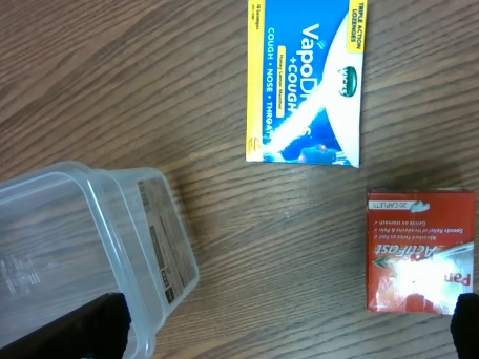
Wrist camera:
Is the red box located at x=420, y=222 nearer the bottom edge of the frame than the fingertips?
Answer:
No
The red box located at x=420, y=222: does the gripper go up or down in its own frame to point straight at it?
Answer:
Down
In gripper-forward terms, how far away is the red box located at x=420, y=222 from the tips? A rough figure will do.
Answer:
0.13 m
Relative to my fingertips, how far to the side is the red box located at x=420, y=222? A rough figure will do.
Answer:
Right: 0.09 m
